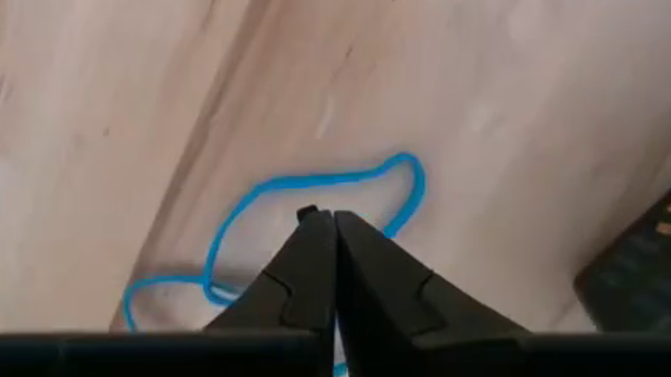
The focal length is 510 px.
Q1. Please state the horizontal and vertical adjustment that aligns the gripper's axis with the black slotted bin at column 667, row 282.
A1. 93 millimetres right, 25 millimetres down.

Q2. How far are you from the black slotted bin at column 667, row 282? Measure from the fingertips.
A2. 98 millimetres.

